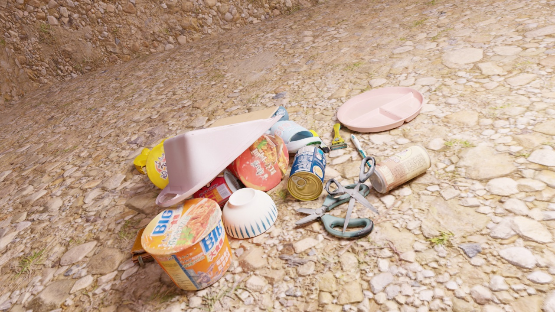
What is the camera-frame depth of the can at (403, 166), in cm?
79.7
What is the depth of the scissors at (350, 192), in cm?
75.6
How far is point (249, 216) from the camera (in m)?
0.795
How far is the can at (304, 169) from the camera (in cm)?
87.0
